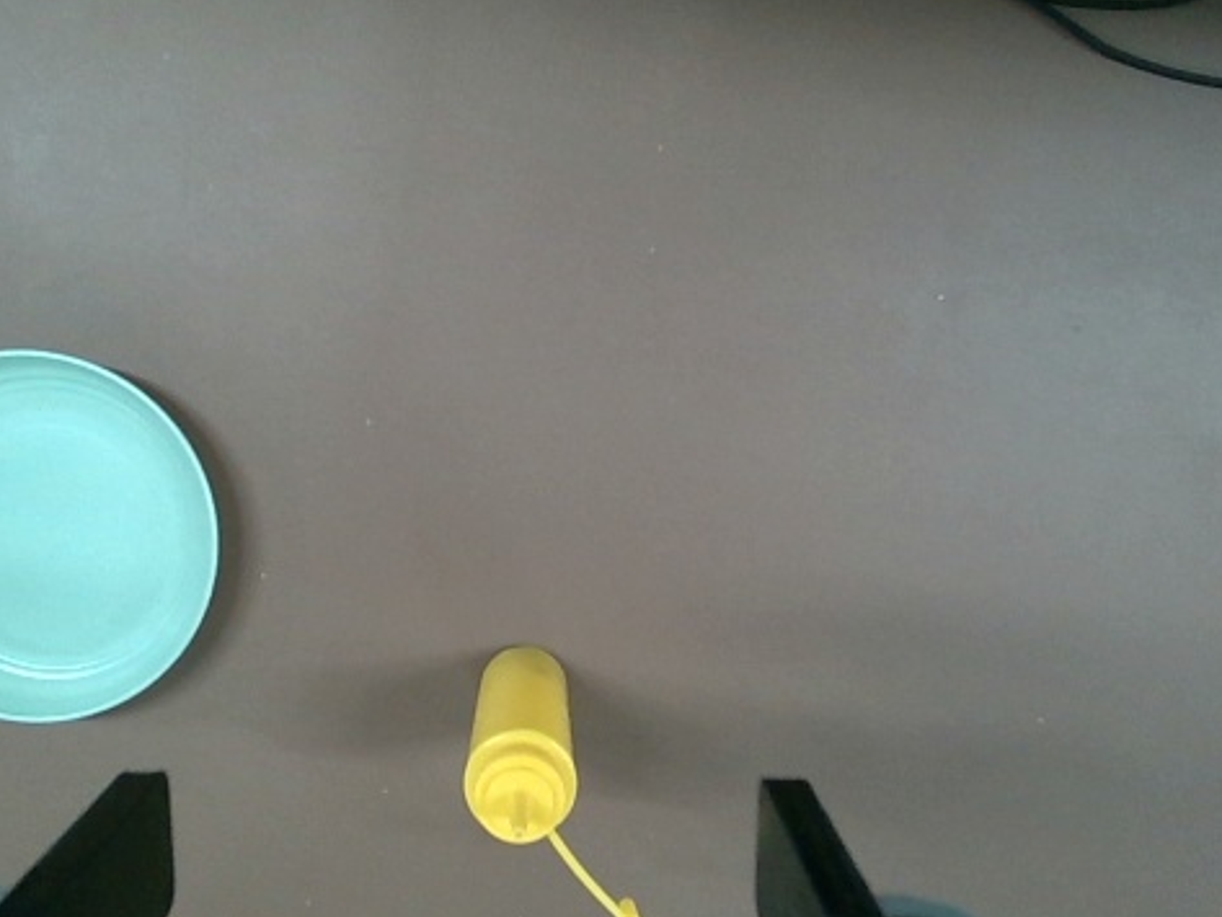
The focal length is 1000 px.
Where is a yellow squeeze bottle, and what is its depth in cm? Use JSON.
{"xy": [523, 773], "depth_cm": 41.1}
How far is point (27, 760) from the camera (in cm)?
55.7
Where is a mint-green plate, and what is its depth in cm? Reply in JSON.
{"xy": [29, 510], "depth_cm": 53.9}
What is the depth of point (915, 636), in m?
0.553
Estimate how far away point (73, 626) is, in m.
0.543
